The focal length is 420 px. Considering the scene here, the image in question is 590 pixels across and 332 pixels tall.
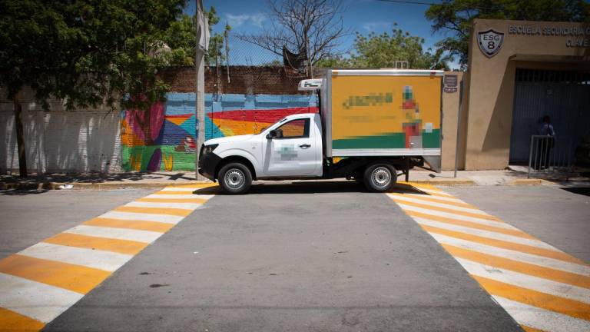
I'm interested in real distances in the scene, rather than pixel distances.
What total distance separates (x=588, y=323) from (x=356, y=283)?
219 cm

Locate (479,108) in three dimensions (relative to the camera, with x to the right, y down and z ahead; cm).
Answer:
(636, -197, 1451)

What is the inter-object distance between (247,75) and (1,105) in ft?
28.4

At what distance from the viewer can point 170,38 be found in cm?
1380

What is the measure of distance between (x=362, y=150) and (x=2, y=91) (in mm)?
12731

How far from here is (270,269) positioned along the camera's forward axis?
5.20 m

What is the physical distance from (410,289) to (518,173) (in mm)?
11275

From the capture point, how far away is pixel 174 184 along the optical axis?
12.4m

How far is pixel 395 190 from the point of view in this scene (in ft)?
35.8

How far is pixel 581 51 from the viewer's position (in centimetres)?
1456

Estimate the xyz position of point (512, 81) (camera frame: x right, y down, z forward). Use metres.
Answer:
(7.50, -2.90, 14.52)

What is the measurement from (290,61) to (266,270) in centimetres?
1178

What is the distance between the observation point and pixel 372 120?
10250mm

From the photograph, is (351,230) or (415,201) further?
(415,201)

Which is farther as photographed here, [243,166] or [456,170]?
[456,170]

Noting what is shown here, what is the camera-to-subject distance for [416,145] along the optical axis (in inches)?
408

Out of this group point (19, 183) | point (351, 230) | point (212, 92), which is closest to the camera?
point (351, 230)

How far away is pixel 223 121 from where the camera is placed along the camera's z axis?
580 inches

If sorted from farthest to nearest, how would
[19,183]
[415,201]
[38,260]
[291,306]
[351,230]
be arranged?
1. [19,183]
2. [415,201]
3. [351,230]
4. [38,260]
5. [291,306]

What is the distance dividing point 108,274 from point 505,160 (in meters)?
13.7

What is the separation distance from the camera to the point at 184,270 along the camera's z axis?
521 centimetres

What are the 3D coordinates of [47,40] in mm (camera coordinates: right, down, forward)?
(-6716, -3405, 11422)

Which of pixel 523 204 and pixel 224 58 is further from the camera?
pixel 224 58
